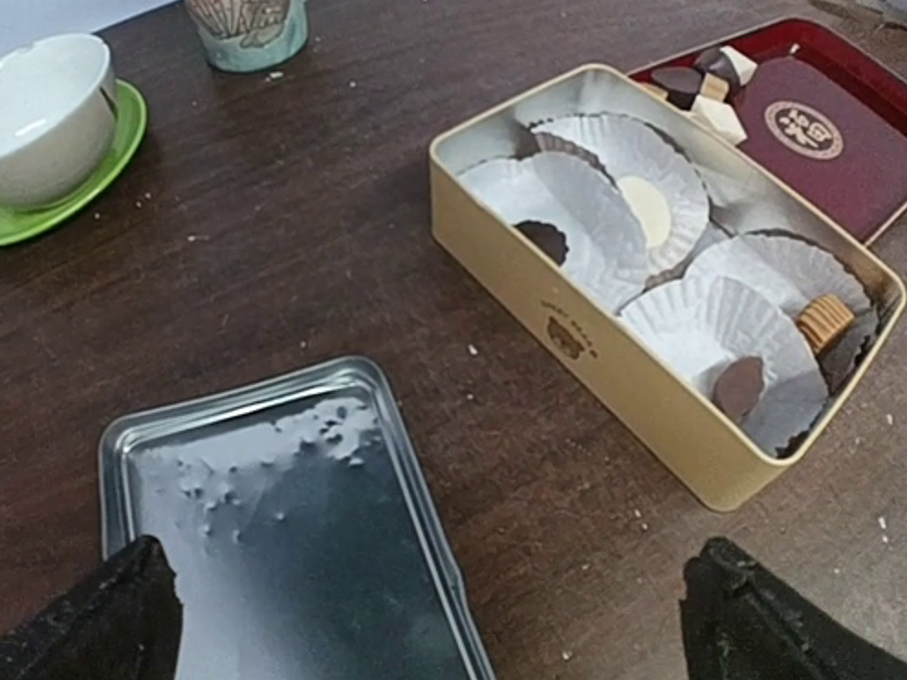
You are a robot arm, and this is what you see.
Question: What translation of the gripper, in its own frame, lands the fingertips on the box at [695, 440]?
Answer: Right: 91 millimetres; down: 48 millimetres; forward: 88 millimetres

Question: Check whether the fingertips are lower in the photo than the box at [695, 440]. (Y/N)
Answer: Y

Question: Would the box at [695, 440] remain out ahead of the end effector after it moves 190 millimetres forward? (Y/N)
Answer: N

